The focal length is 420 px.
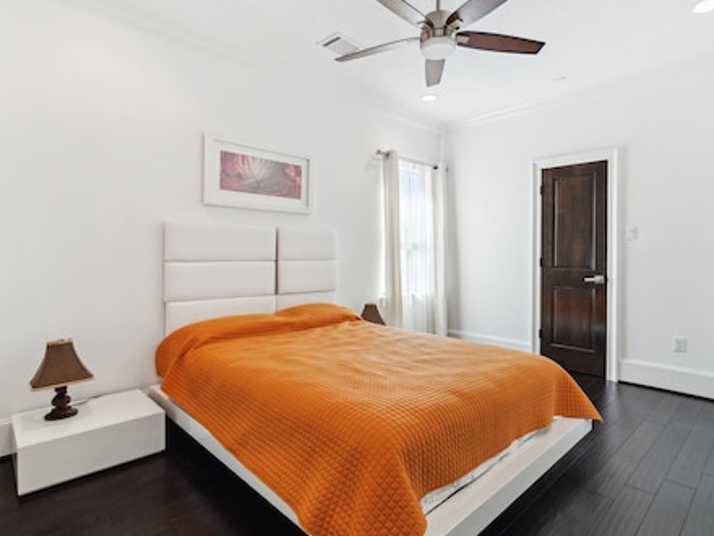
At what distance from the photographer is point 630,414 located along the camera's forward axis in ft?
9.91

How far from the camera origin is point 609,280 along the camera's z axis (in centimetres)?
386

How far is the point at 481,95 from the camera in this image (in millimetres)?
4159

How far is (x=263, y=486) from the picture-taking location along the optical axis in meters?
1.83

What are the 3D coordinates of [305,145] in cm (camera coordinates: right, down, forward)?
(-46, -111, 375)

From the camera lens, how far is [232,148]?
3.26 metres

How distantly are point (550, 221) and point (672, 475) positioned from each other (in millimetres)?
2609

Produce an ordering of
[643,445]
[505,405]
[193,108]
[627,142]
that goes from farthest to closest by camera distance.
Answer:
[627,142] → [193,108] → [643,445] → [505,405]

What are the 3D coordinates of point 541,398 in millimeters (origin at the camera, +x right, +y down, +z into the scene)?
(938, 661, 2140)

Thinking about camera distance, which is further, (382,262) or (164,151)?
(382,262)

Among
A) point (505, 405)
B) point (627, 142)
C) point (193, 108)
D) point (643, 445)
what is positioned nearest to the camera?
point (505, 405)

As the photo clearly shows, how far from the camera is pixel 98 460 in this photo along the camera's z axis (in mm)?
2221

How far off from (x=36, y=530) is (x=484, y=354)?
2.25 metres

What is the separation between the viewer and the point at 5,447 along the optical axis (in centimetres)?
238

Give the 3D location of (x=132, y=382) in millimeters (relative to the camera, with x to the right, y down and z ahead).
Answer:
(-1496, 758, 2816)

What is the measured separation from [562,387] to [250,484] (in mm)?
1715

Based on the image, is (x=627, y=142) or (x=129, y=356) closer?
(x=129, y=356)

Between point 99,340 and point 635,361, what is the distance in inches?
168

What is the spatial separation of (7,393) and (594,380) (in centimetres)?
443

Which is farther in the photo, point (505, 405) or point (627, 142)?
point (627, 142)

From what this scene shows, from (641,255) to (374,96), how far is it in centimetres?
291

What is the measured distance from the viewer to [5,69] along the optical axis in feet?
7.67

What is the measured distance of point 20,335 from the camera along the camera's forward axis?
2407 millimetres
